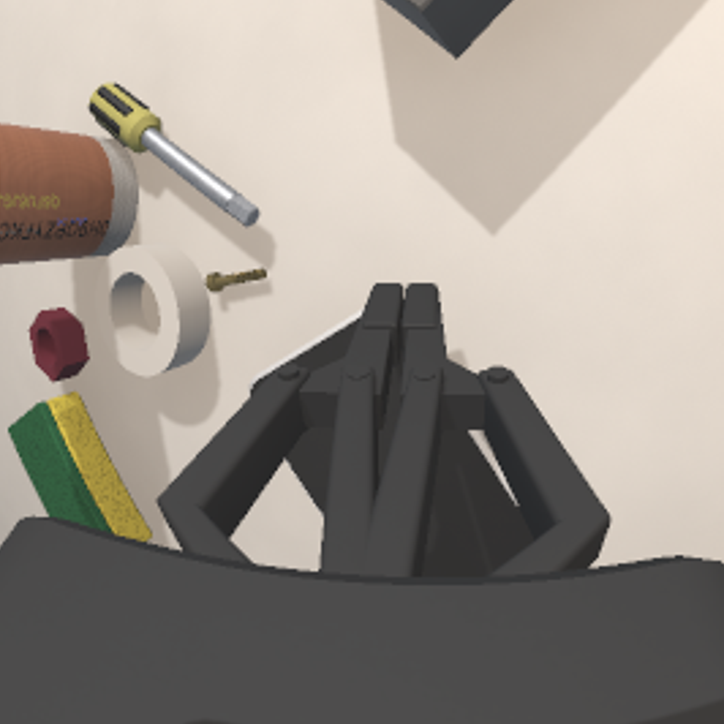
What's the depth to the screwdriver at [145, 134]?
Somewhere near 17.9 centimetres.

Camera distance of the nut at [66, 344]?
That's 23.1 centimetres.

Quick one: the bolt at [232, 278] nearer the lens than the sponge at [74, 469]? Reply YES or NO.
YES

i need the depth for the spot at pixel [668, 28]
The spot at pixel [668, 28] sits about 10.9 centimetres away.

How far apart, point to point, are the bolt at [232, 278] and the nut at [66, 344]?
The distance is about 11.4 centimetres.

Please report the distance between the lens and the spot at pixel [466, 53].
It's about 13.7 centimetres away.

